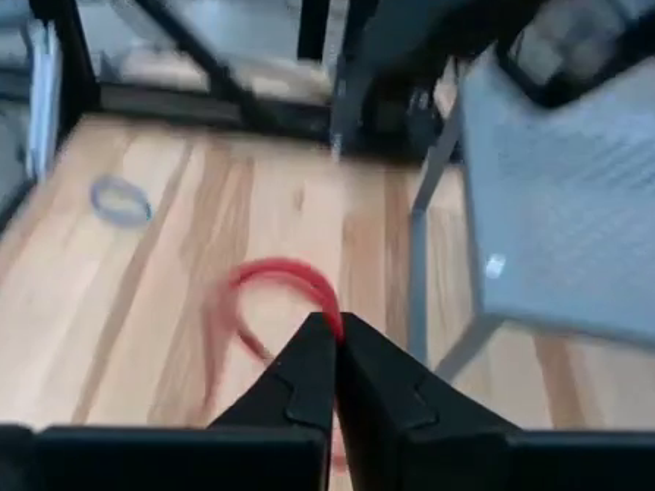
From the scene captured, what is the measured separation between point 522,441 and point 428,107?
23.60 inches

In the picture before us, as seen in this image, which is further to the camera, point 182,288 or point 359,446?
point 182,288

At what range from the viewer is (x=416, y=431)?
0.190 feet

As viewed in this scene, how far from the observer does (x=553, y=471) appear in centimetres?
3.6

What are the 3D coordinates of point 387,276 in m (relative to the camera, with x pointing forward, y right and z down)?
(0.459, 0.056, 0.029)

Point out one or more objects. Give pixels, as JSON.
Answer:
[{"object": "red band", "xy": [265, 298]}]

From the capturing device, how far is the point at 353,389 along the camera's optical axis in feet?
0.268

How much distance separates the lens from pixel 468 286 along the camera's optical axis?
18.30 inches

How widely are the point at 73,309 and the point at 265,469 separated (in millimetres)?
414

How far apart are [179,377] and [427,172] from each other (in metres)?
0.303

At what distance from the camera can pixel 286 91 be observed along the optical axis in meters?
0.630

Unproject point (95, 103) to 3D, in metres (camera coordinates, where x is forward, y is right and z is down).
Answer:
(0.551, -0.279, -0.172)

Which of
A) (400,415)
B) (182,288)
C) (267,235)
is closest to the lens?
(400,415)

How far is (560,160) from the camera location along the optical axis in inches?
13.75

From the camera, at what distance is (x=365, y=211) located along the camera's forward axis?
51.4 cm

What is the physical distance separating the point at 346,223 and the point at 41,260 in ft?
0.972

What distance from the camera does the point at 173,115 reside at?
1.828ft

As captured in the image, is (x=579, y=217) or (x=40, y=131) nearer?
(x=579, y=217)
